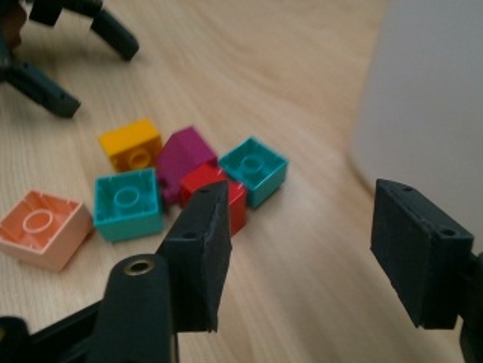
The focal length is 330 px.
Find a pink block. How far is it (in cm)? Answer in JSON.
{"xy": [39, 233], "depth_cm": 16.0}
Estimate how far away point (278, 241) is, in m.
0.191
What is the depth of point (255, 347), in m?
0.154
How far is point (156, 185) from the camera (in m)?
0.184
